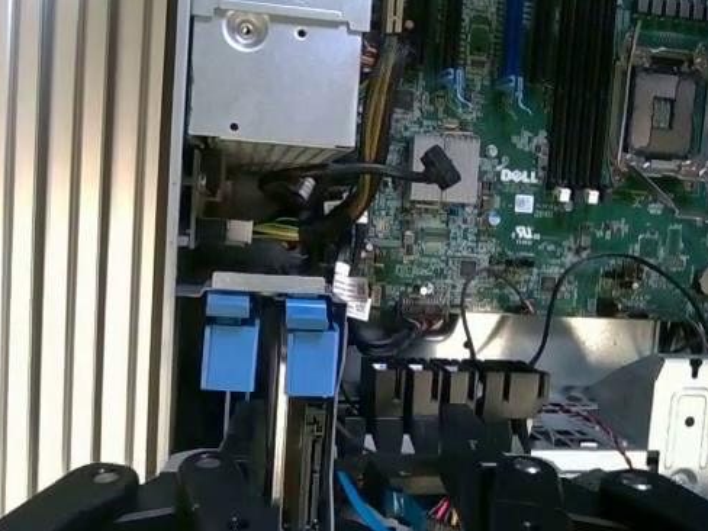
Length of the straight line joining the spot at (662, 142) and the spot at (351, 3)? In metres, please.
Around 0.292 metres.
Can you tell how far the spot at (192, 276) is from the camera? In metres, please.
Around 0.236 metres.
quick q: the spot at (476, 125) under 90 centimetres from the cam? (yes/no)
Yes.
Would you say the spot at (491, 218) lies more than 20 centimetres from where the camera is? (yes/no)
Yes.
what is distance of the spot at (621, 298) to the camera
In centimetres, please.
Around 41.7 centimetres.
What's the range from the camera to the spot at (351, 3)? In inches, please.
Around 8.3 inches.
